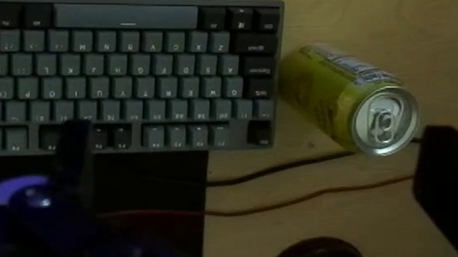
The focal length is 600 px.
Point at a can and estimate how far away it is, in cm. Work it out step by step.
Pixel: (344, 98)
Endpoints: (322, 131), (374, 66)
Apparent span = √((374 - 322)² + (131 - 66)²) = 83 px
Physical span ≈ 6.4 cm
Distance = focal length × physical span / apparent span = 600 × 6.4 / 83 = 46.3 cm
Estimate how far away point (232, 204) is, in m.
0.58
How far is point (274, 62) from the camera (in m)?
0.52
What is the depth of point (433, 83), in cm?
58.0
